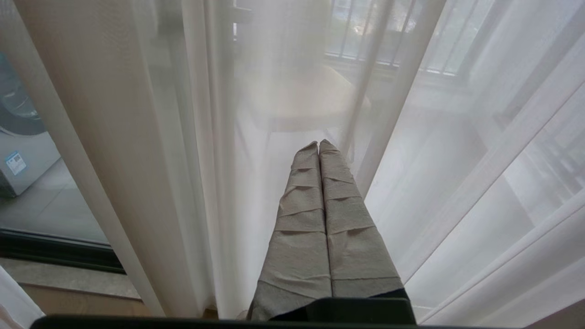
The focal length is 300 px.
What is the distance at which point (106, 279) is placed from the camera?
1127 millimetres

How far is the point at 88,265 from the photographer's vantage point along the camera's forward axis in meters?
1.165

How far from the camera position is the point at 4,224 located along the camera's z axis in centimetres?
121.4

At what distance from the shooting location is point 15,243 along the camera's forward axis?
1180 millimetres

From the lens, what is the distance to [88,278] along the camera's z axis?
1125 mm

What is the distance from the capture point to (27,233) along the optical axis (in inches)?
47.44

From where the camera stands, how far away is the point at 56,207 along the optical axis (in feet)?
4.263
